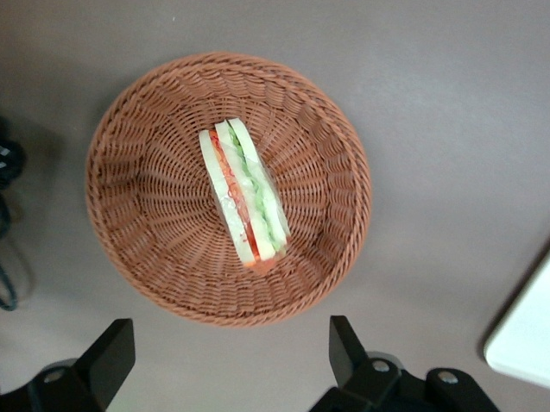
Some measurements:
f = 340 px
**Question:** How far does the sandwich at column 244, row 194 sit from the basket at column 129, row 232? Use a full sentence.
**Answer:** The straight-line distance between the basket at column 129, row 232 and the sandwich at column 244, row 194 is 6.6 in.

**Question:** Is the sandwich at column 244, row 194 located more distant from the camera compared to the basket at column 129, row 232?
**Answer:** No.

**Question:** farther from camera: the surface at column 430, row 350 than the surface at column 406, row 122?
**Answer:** Yes.

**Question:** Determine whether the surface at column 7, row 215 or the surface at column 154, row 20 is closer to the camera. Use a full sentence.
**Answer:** Between the surface at column 7, row 215 and the surface at column 154, row 20, the one that comes first in depth is the surface at column 154, row 20.

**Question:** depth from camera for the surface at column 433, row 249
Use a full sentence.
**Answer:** From where the picture was taken, the surface at column 433, row 249 is about 16.2 in away.

